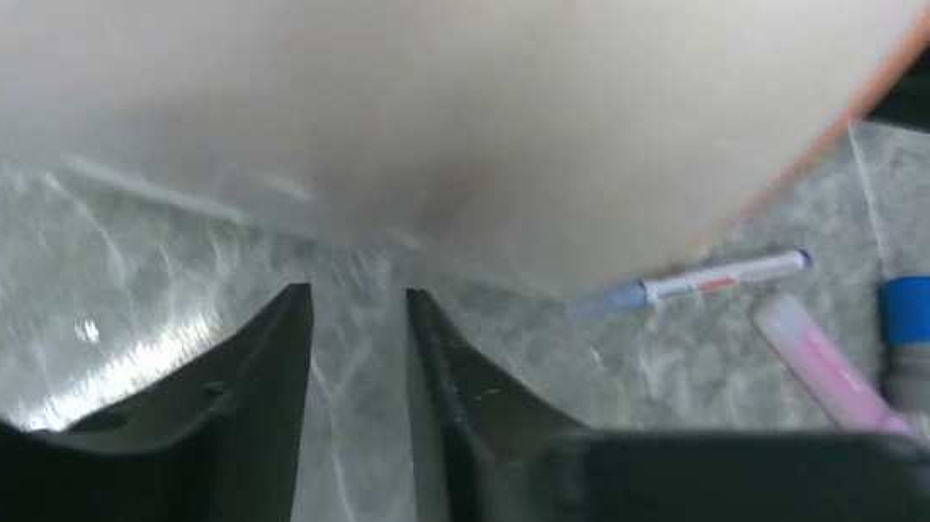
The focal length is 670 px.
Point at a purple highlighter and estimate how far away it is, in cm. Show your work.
Location: (833, 380)
Edge pixels: (811, 393), (848, 360)
Span in the image = √((848 - 811)² + (393 - 360)²) = 50 px
Actual span ≈ 2.2 cm
Depth = focal length · actual span / span in the image = 670 · 2.2 / 50 = 29.5 cm
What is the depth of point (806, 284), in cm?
32.5
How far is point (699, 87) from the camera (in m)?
0.081
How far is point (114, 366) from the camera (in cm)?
26.1
